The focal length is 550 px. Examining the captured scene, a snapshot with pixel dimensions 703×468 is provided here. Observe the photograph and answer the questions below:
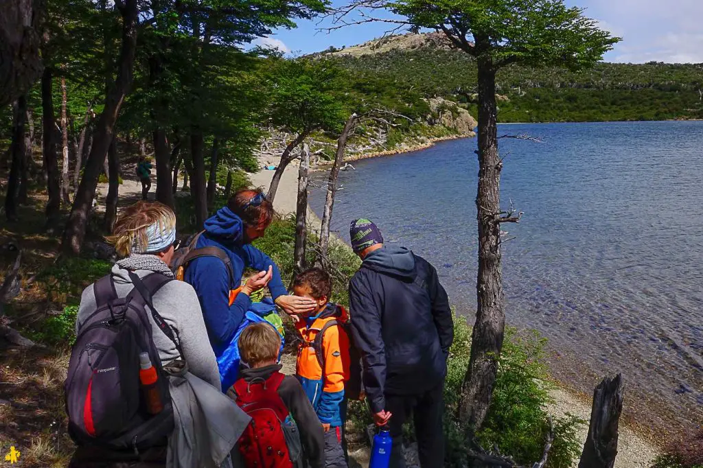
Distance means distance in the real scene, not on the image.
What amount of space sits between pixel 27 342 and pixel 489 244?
5.39 m

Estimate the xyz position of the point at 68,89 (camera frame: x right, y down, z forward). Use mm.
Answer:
(-9702, -4963, 18734)

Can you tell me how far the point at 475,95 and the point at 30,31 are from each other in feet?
21.7

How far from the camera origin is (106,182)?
83.6ft

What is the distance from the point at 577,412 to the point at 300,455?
7.32 meters

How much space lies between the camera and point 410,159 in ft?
165

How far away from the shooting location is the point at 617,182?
31750 millimetres

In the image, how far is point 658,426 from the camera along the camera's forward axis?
27.5ft

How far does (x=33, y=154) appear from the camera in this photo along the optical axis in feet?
97.9

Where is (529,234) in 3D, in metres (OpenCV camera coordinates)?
(6.71, 0.01, 20.55)

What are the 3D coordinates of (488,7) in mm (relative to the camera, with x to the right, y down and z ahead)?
(1515, -2503, 6035)

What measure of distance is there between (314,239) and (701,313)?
9.38 m

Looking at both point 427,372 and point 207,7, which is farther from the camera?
point 207,7

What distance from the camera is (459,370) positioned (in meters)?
8.28

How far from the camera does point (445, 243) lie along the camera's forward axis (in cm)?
1942

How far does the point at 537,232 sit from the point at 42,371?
1843 centimetres

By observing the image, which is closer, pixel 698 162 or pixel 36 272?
pixel 36 272

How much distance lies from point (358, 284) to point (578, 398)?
758 cm

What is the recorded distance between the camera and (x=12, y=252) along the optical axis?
9750mm

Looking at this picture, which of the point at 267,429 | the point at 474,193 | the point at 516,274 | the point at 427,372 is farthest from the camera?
the point at 474,193

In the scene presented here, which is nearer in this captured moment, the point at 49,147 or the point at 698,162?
the point at 49,147

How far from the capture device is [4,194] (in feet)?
59.2

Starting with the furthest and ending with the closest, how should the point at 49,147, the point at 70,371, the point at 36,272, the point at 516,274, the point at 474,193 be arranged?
the point at 474,193 > the point at 516,274 > the point at 49,147 > the point at 36,272 > the point at 70,371
